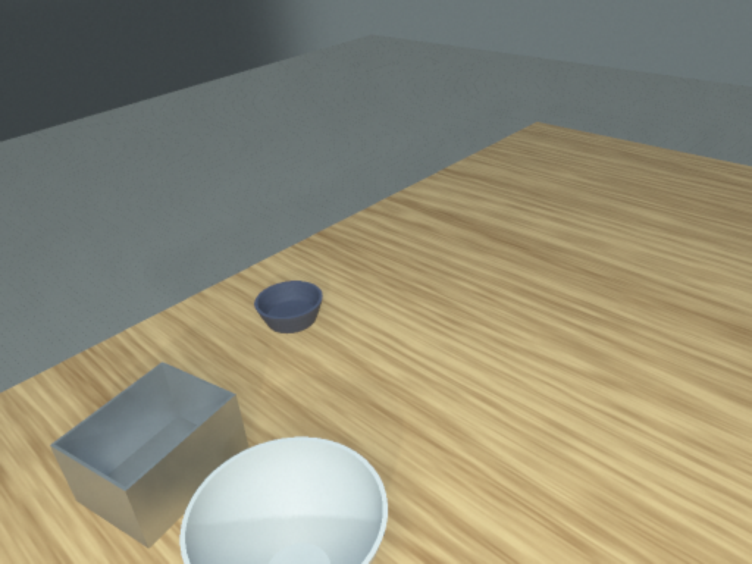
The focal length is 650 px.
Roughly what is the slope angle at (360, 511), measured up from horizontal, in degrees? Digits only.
57

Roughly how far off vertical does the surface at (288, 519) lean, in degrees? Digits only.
41

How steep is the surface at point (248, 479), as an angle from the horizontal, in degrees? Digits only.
64

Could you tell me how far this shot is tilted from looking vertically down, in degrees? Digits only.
58

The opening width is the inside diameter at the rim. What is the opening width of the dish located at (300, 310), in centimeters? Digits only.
6.5

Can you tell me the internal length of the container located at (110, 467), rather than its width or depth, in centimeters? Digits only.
10.2

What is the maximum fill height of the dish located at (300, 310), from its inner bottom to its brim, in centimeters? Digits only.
1.9

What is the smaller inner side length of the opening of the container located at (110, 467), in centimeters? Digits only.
7.9

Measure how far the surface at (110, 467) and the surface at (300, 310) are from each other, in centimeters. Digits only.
24.7

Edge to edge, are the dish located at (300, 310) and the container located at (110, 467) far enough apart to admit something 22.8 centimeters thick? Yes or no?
no

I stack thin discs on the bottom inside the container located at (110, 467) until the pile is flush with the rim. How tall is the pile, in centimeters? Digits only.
5.9

